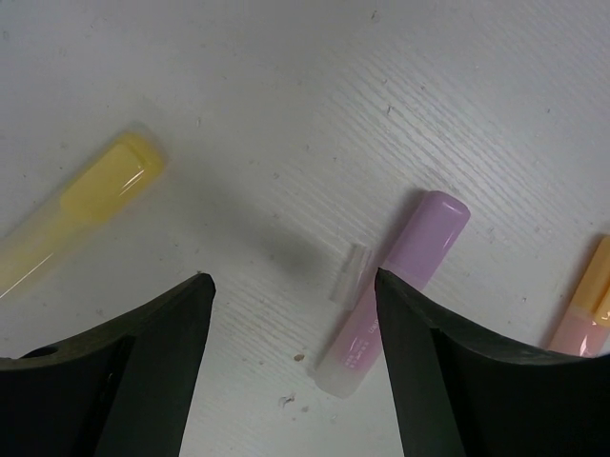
estimated depth of the table near (286, 86):
17.3 cm
distant one of the yellow marker near (86, 214), the orange marker near (586, 305):
the orange marker
distance from camera to the purple marker near (425, 239):
17.8 cm
the surface at (168, 167) observed depth:
17.8 cm
depth to the surface at (353, 202):
18.7 cm
the surface at (33, 358) camera depth:
7.1 cm
nearest pick (the surface at (242, 120), the surface at (384, 387)):
the surface at (242, 120)
real distance the orange marker near (586, 305) to the yellow marker near (86, 214):
25.0 cm
